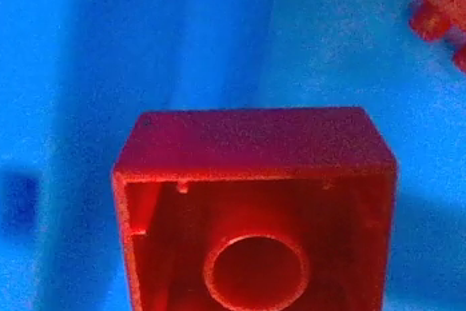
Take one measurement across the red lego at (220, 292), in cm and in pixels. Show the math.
Actual size: about 3.1 cm
Opposite edges: (131, 292), (382, 292)
Apparent size = 382 - 131 = 251 px
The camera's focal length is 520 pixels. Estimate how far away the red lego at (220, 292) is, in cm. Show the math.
Distance = focal length * actual size / apparent size = 520 * 3.1 / 251 = 6.4 cm
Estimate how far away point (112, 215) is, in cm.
9.1
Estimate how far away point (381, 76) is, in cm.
16.2
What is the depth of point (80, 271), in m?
0.084
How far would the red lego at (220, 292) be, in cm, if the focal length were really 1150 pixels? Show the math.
Distance = focal length * actual size / apparent size = 1150 * 3.1 / 251 = 14.2 cm
